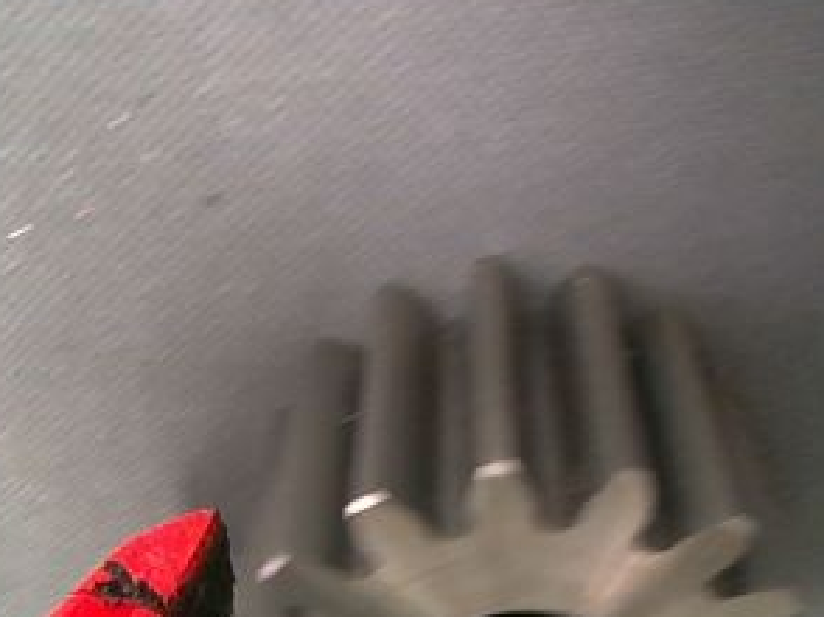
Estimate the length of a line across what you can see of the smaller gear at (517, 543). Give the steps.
Physical span: about 3.4 cm
Edge pixels: (265, 529), (746, 556)
Span in pixels = sqrt((746 - 265)^2 + (556 - 529)^2) = 482 px
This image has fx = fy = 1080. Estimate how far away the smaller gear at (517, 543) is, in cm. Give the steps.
Distance = focal length * physical span / span in pixels = 1080 * 3.4 / 482 = 7.6 cm
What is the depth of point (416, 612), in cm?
7.7
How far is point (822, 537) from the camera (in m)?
0.108
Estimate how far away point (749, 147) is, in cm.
8.7
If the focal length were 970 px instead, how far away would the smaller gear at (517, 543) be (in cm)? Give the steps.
Distance = focal length * physical span / span in pixels = 970 * 3.4 / 482 = 6.8 cm
